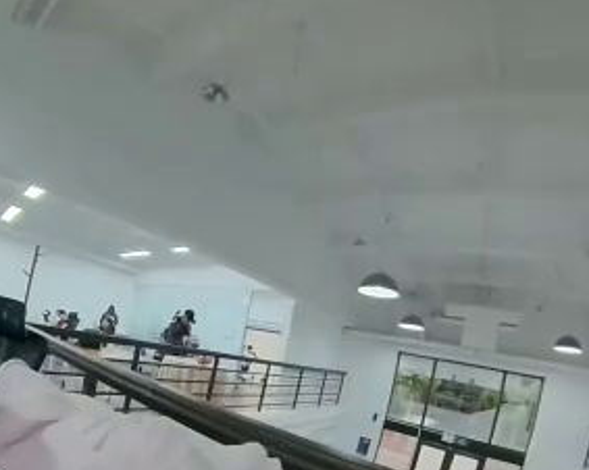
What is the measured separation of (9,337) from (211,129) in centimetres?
308.0

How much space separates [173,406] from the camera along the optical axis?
67.2cm

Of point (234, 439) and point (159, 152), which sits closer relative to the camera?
point (234, 439)

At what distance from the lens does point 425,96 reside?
3.02 meters

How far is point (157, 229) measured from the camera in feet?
10.06

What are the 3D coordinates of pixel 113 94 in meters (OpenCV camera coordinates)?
(-1.522, -1.388, 2.577)

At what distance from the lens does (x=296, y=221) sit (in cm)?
501.8

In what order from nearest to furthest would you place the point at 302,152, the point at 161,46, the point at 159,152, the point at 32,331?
the point at 32,331
the point at 161,46
the point at 159,152
the point at 302,152

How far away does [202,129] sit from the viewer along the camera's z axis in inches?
134.72

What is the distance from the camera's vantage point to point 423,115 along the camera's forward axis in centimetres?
323.4

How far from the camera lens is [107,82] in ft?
8.25

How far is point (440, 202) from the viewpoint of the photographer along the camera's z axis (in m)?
4.39

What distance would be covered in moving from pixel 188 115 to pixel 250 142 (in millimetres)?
890

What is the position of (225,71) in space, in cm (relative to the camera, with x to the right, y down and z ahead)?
(-56.2, -157.5, 296.3)

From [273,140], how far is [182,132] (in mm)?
1100

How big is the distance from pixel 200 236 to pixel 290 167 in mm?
1531

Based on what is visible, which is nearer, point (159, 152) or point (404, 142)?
point (159, 152)

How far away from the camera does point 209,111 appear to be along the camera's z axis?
11.358 feet

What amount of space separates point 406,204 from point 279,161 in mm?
1826

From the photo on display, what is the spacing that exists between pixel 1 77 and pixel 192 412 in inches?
111.95

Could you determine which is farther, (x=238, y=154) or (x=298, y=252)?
(x=298, y=252)

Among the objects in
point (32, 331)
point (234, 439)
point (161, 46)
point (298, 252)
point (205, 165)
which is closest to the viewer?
point (234, 439)

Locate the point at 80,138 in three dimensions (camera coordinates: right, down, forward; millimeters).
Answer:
(-1748, -960, 2353)
